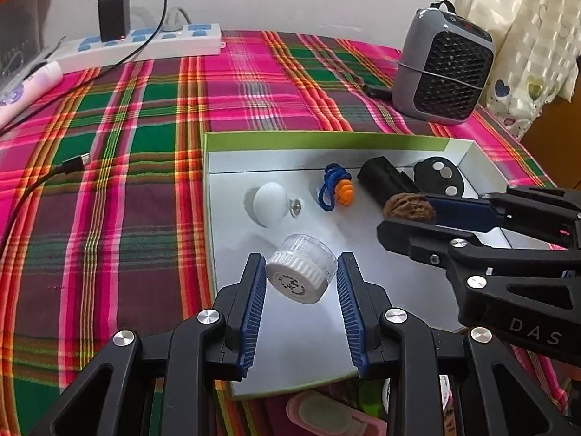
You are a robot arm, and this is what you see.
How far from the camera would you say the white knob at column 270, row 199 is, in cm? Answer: approximately 15.9 centimeters
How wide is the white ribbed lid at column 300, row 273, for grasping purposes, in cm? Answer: approximately 2.5 centimeters
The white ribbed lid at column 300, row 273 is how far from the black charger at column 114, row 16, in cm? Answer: approximately 38.3 centimeters
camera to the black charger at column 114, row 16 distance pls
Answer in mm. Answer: approximately 262 millimeters
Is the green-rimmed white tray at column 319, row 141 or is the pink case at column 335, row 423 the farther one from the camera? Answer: the green-rimmed white tray
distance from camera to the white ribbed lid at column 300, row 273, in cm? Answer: approximately 10.6 centimeters
